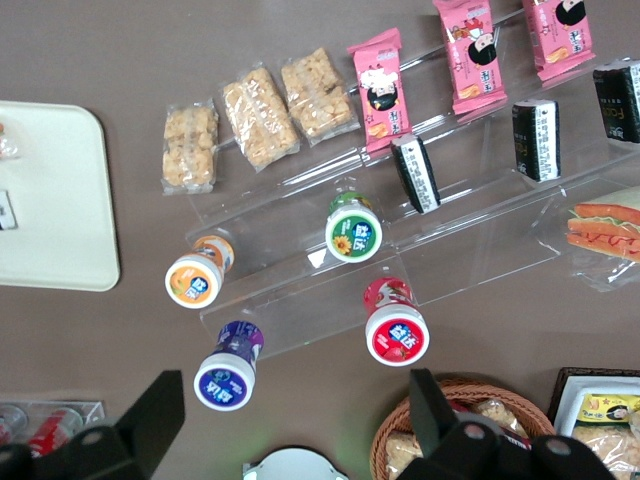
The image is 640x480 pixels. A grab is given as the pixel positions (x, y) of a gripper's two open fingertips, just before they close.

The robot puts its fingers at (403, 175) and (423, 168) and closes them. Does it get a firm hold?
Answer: No

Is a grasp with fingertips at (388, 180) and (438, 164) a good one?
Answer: Yes

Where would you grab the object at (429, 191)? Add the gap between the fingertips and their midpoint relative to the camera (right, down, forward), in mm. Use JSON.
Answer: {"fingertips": [[390, 180], [437, 163]], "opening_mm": 52, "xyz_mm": [94, -72, 407]}

